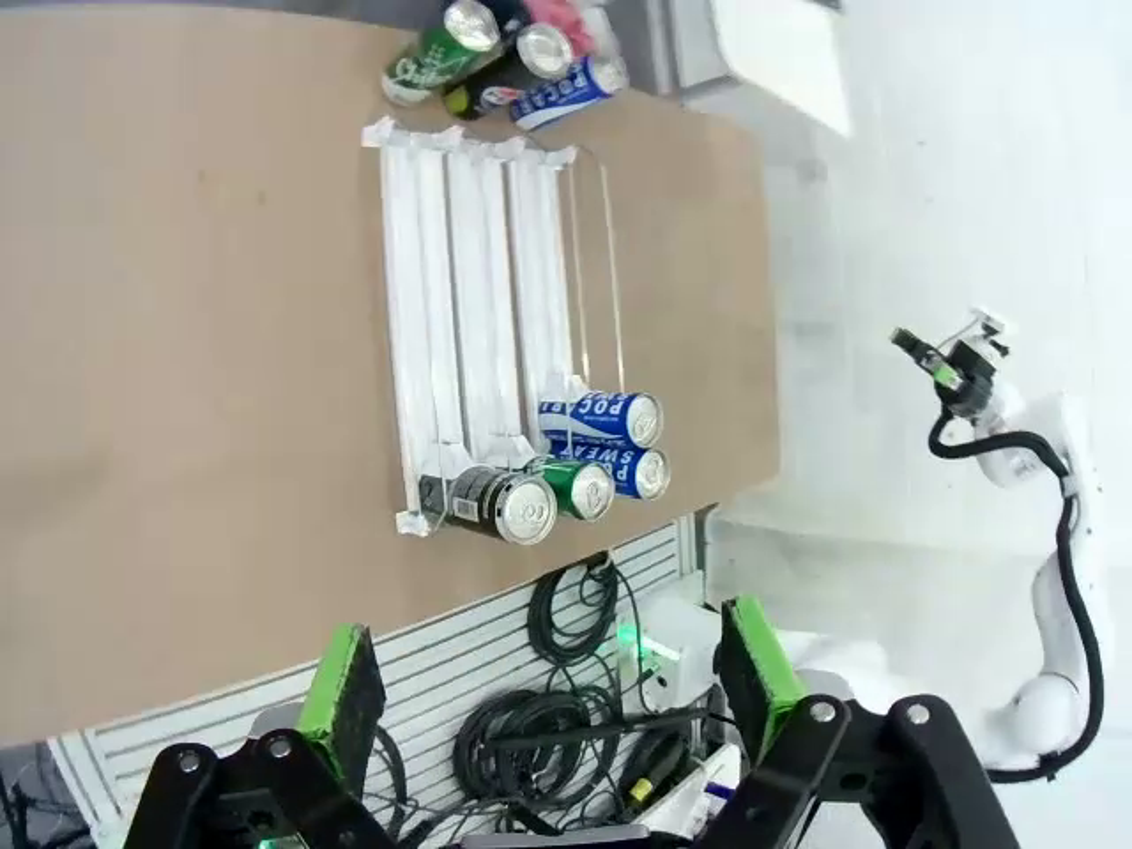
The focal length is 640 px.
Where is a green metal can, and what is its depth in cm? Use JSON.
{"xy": [584, 487], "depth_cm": 54.5}
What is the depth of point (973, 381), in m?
0.72
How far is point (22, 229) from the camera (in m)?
0.34
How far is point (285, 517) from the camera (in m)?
0.51
